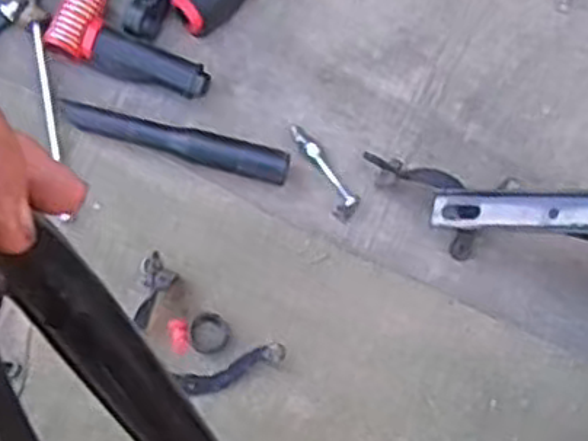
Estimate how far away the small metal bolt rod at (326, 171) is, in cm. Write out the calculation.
Opposite edges: (290, 127), (353, 215)
Real size ≈ 8.8 cm
Apparent size = √((353 - 290)² + (215 - 127)²) = 108 px
Focal length ≈ 940 px
Distance = focal length · real size / apparent size = 940 · 8.8 / 108 = 76.6 cm
